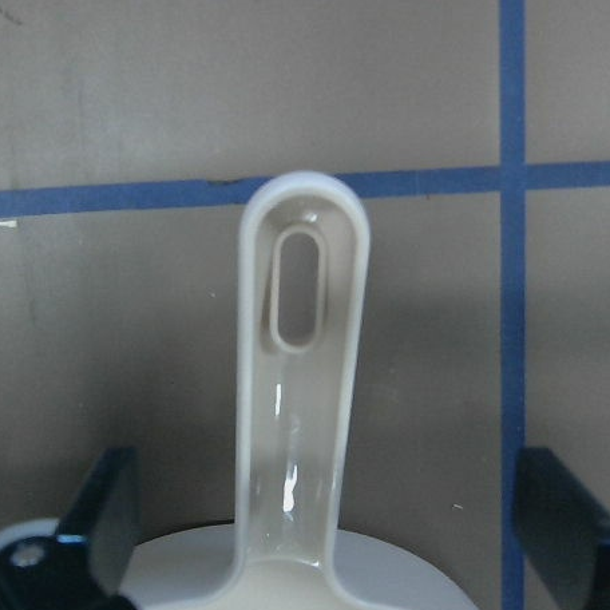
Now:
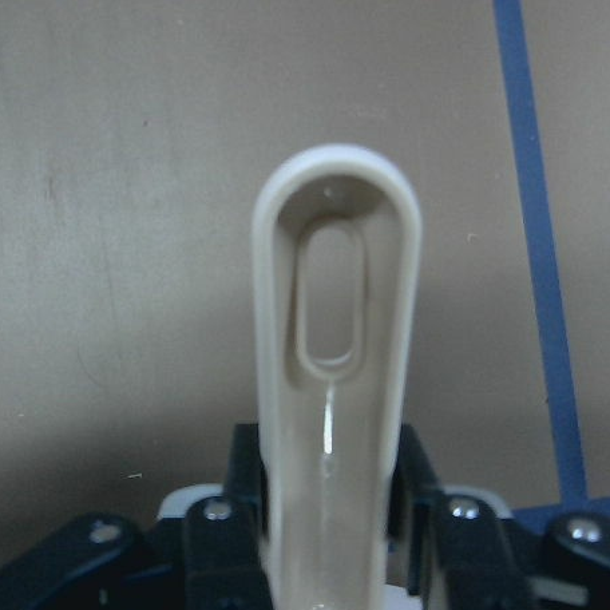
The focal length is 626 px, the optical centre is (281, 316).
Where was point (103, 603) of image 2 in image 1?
on the gripper
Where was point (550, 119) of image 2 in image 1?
[536, 411]
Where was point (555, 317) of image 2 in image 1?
[517, 574]
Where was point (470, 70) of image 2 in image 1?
[472, 362]
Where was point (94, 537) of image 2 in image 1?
on the gripper
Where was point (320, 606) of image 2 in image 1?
moved
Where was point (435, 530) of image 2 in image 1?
on the gripper
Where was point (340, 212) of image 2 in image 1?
moved
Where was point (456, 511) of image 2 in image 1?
on the gripper
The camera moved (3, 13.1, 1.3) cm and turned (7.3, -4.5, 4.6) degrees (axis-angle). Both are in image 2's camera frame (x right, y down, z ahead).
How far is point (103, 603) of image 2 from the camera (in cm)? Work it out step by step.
Match in image 1: it moves with the camera, so can't triangulate
Estimated depth ≈ 9.9 cm
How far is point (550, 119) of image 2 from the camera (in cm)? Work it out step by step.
Match in image 1: (536, 411)
Lens distortion: small
Without the rotation = (536, 411) rotated by (-7.3, 4.5, -4.6) degrees = (614, 475)
Parallax in y = 475 − 119 = 356 px
Pixels from centre = 475 − 316 = 159 px
Depth = (focal length × move down − pixels from centre × move ahead) ÷ parallax = (626 × 13.1 − 159 × 1.3) ÷ 356 = (8200.6 − 206.7) ÷ 356 = 7993.9 ÷ 356 = 22.5 cm
